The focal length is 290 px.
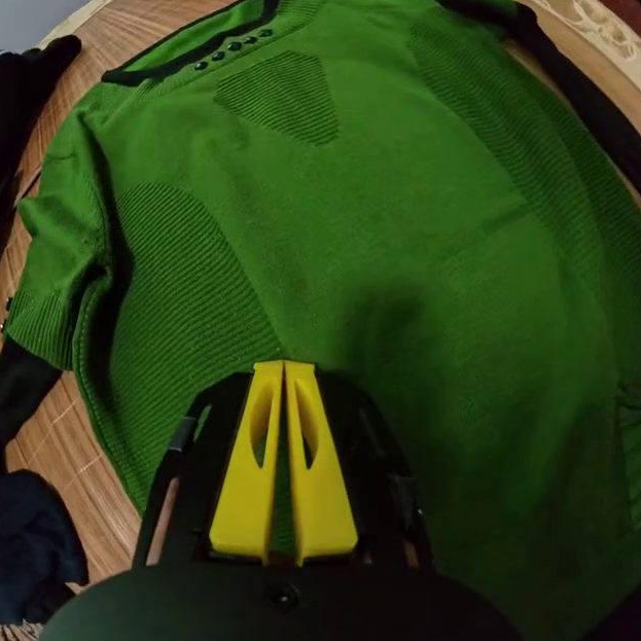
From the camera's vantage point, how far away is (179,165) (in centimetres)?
20.0

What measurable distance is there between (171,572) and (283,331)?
14.7 centimetres

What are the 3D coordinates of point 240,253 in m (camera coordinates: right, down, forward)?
(-0.052, -0.046, 0.186)

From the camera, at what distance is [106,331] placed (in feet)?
0.607

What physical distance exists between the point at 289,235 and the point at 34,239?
0.888 ft

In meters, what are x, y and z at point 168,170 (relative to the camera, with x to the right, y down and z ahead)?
(-0.117, -0.127, 0.200)

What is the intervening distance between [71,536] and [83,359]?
208 millimetres

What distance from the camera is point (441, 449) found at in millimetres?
159

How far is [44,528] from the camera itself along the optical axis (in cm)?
15.8

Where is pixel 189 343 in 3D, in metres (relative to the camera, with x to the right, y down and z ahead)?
(-0.085, 0.013, 0.177)

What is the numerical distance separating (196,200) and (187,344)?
4.23 inches

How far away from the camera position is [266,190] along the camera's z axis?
0.191 meters

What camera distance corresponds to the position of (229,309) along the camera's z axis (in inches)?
7.17

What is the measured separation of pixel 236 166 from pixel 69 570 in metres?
0.431

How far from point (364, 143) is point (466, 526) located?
0.889 ft

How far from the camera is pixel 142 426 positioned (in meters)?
0.171

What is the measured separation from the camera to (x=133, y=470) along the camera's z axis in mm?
162

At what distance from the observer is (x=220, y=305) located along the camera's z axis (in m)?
0.182
